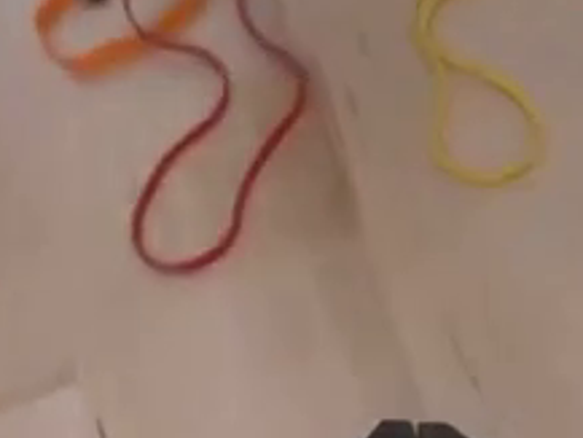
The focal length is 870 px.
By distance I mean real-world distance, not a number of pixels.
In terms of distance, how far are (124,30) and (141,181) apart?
0.072 m

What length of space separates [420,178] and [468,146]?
0.060 ft

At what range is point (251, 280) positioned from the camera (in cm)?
25.7

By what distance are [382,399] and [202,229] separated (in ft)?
0.268

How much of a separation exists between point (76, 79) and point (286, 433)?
0.531 ft

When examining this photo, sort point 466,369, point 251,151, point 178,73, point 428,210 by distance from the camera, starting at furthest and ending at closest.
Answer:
1. point 178,73
2. point 251,151
3. point 428,210
4. point 466,369

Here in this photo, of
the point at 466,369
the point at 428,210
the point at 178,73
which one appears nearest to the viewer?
the point at 466,369

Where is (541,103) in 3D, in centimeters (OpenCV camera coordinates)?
(7.7, -3.5, 26.6)

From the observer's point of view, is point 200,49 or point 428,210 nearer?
point 428,210

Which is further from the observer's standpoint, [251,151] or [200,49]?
[200,49]

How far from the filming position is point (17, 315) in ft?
0.892

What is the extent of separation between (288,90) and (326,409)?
0.377ft

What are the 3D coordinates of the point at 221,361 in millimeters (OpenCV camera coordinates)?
(-19, 40, 245)

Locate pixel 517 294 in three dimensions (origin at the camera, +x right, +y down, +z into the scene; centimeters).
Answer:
(6.2, 2.1, 23.3)

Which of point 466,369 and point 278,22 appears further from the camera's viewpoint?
point 278,22

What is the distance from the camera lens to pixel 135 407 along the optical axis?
24.3 centimetres

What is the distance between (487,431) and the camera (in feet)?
0.700

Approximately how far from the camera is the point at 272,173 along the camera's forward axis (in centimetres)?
27.7

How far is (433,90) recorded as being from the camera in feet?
0.916

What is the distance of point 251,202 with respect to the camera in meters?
0.273

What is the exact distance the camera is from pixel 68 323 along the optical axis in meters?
0.265

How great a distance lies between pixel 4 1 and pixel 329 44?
0.462 ft

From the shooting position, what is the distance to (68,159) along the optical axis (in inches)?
11.90
